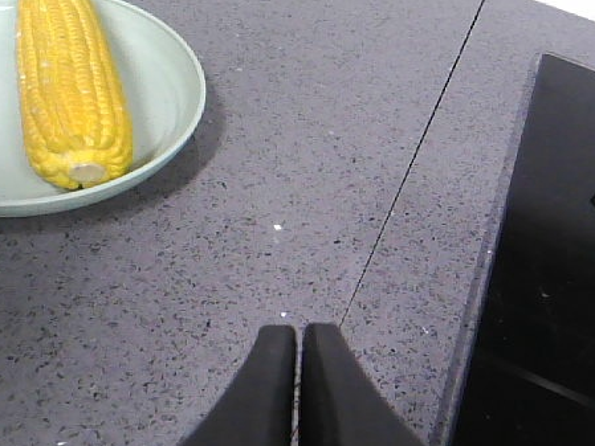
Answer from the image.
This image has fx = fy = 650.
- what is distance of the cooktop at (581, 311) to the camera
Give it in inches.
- 13.2 inches.
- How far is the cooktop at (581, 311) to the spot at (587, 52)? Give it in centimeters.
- 30.1 centimeters.
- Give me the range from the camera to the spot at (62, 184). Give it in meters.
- 0.321 meters.
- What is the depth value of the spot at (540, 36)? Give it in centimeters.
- 55.6 centimeters.
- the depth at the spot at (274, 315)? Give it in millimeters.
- 312 millimeters.
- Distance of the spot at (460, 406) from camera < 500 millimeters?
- Yes.
